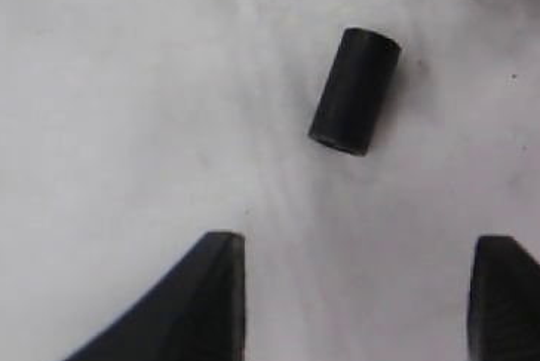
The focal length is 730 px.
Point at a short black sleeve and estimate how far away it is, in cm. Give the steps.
Pixel: (358, 91)
Opposite edges: (336, 148), (376, 33)
Span in pixels = sqrt((376 - 336)^2 + (148 - 33)^2) = 122 px
Actual span: about 3.4 cm
Depth = focal length * actual span / span in pixels = 730 * 3.4 / 122 = 20.3 cm
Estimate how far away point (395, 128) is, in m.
0.22
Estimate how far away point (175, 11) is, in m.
0.22
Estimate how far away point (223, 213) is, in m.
0.21
